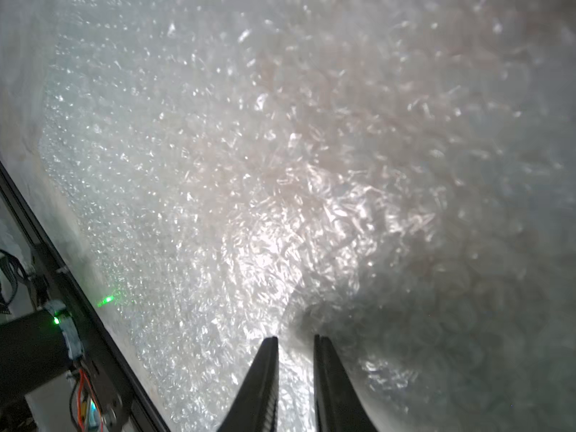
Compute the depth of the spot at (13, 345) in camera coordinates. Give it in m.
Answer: 0.202m.
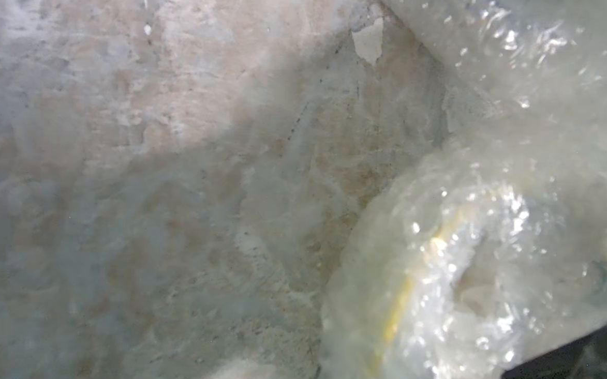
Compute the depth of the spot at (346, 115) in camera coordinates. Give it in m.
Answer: 0.135m.
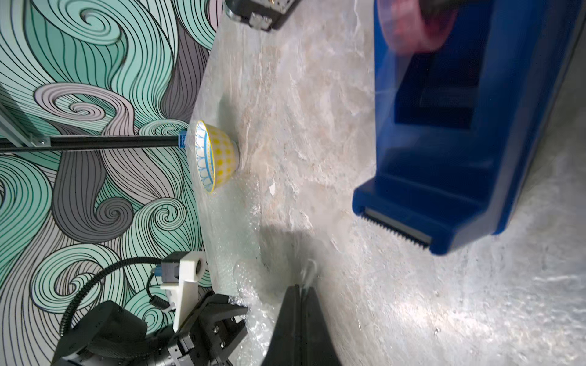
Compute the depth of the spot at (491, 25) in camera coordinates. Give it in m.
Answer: 0.068m.
